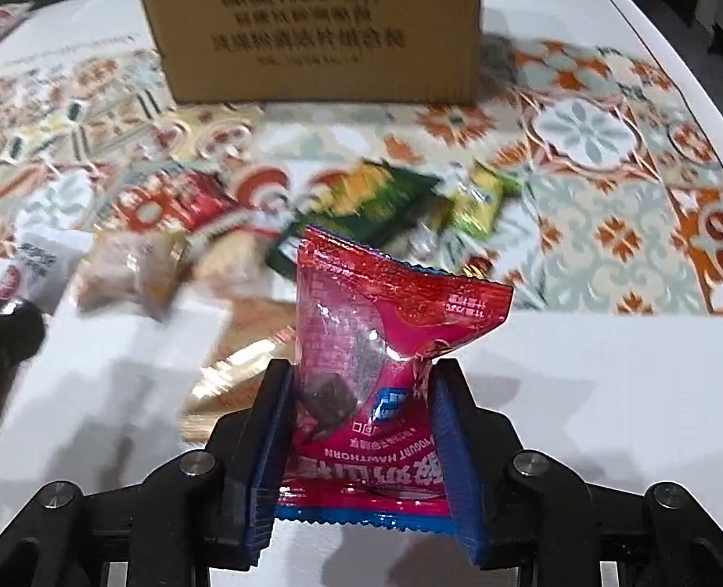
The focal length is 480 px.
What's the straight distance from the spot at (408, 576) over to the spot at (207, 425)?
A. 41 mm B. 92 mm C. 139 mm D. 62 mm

B.

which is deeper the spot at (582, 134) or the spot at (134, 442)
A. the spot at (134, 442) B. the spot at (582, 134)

B.

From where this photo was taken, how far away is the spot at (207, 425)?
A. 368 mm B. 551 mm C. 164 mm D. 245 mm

C.

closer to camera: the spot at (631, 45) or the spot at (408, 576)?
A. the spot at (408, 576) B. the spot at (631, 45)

A.

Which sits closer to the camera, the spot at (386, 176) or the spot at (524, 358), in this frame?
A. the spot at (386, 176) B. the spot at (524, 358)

B.

